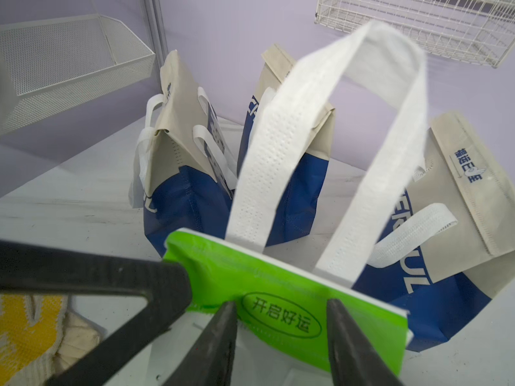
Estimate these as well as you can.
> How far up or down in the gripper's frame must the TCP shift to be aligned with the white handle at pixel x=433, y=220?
It's 3.3 centimeters down.
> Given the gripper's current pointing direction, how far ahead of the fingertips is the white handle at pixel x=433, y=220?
That'd be 11.5 centimeters.
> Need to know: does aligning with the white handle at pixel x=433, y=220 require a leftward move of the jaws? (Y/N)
N
